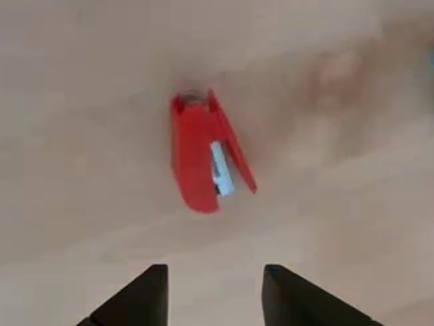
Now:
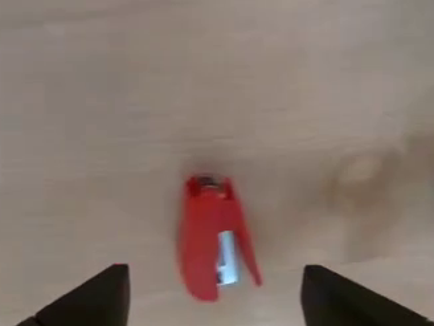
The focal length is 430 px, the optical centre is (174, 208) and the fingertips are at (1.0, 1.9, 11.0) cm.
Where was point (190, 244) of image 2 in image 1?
[183, 161]
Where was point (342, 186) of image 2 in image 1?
[322, 83]
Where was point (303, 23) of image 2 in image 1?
out of view
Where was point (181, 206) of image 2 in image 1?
[169, 124]
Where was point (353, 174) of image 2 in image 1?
[333, 70]
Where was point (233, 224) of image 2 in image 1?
[221, 135]
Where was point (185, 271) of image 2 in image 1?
[183, 187]
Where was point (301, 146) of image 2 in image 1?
[277, 49]
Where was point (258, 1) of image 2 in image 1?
out of view
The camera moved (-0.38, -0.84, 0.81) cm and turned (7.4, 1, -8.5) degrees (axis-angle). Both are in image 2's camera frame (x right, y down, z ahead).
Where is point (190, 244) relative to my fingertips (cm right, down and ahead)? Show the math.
Match in image 1: (183, 161)
Lens distortion: small
Corrected for the turn = (183, 161) rotated by (-7.4, -1, 8.5) degrees = (178, 218)
Disparity in y = 218 - 244 = -26 px
Pixels from centre = 218 - 208 = 10 px
Depth = (focal length * move down - pixels from centre * move ahead) / disparity = (430 * (-0.84) - 10 * 0.81) / (-26) = (-361.2 - 8.1) / (-26) = -369.3 / (-26) = 14.2 cm
Right of the camera = (x - centre x) * depth / focal length = (190 - 174) * 14.2 / 430 = 0.5 cm
Down from the camera = (y - centre y) * depth / focal length = (244 - 208) * 14.2 / 430 = 1.2 cm
Offset = (right, down, depth) - fingertips = (0.5, 1.2, 14.2) - (1.0, 1.9, 11.0) = (-0.5, -0.7, 3.2) cm
Would closing now pinch that exact spot? no
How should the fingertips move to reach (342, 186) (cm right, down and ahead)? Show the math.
Match in image 1: (322, 83)
Lens distortion: small
Corrected for the turn = (322, 83) rotated by (-7.4, -1, 8.5) degrees = (322, 163)
Disparity in y = 163 - 186 = -23 px
Pixels from centre = 163 - 208 = -45 px
Depth = (focal length * move down - pixels from centre * move ahead) / disparity = (430 * (-0.84) - (-45) * 0.81) / (-23) = (-361.2 - (-36.45)) / (-23) = -324.75 / (-23) = 14.1 cm
Right of the camera = (x - centre x) * depth / focal length = (342 - 174) * 14.1 / 430 = 5.5 cm
Down from the camera = (y - centre y) * depth / focal length = (186 - 208) * 14.1 / 430 = -0.7 cm
Offset = (right, down, depth) - fingertips = (5.5, -0.7, 14.1) - (1.0, 1.9, 11.0) = (4.5, -2.6, 3.1) cm
Would closing now pinch that exact spot? no
